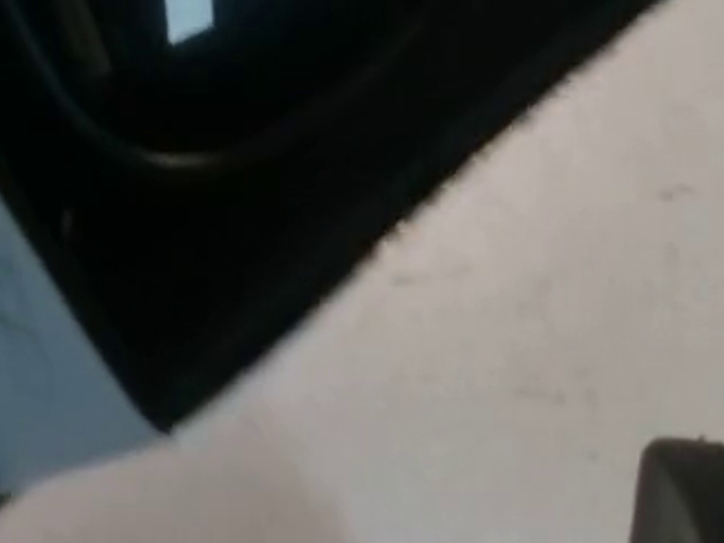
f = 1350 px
Question: the surface at (x=59, y=398) further from lens than the surface at (x=682, y=186)
Write 1 for yes and 0 for no.
Answer: 0

Question: the surface at (x=41, y=450) further from lens than the surface at (x=477, y=258)
Write 1 for yes and 0 for no.
Answer: 0

Question: the surface at (x=718, y=490) further from lens than the surface at (x=327, y=445)
Write 1 for yes and 0 for no.
Answer: 0

Question: Guess how far the surface at (x=716, y=401) is from the lens. Round it. Reply in plain English.
Answer: 17 centimetres from the camera.

